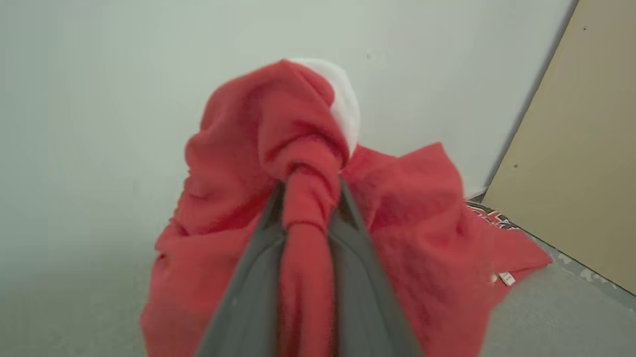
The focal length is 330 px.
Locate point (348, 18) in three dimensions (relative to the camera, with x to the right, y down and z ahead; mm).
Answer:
(50, -264, 524)

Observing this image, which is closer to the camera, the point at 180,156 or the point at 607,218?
the point at 180,156

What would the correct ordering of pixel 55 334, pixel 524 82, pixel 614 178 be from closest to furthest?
pixel 55 334 < pixel 614 178 < pixel 524 82

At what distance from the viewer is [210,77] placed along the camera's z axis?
0.422 m

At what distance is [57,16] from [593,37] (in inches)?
51.88

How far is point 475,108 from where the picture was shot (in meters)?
0.949

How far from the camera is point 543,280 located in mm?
455

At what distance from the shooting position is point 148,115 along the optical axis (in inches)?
15.43

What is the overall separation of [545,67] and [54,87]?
4.540 ft

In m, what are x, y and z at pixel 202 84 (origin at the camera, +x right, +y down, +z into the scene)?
(-0.154, -0.126, 0.419)

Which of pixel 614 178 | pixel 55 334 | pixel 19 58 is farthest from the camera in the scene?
pixel 614 178

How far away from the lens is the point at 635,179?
938 mm

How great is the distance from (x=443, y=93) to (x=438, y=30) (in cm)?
17.3

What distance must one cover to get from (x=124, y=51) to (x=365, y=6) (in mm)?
381

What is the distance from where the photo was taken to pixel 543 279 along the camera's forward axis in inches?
18.03

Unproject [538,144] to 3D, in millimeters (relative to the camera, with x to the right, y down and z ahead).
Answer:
(769, -117, 1132)

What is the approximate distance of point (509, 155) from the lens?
1211 mm

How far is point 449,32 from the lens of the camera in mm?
715

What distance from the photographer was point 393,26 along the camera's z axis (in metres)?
0.598

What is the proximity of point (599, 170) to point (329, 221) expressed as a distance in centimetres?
127.3

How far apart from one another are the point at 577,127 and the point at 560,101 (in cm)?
9.9

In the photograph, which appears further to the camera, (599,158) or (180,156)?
(599,158)

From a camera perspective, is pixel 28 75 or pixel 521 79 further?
pixel 521 79
